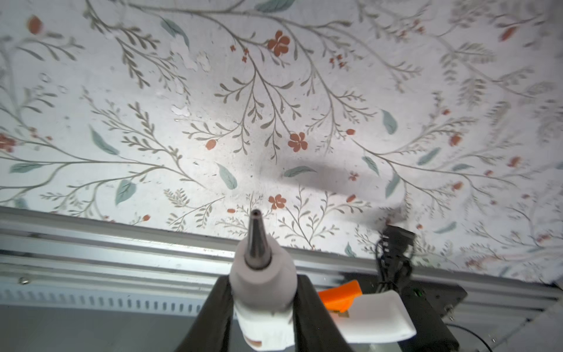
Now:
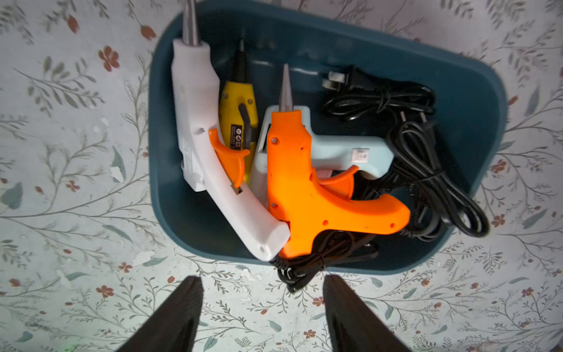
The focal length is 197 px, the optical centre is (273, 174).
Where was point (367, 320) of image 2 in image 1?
on the gripper
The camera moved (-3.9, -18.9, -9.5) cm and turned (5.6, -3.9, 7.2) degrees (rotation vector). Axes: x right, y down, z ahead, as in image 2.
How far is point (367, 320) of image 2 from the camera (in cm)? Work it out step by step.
In image 1: it moves with the camera, so can't triangulate
Depth ≈ 6.4 cm
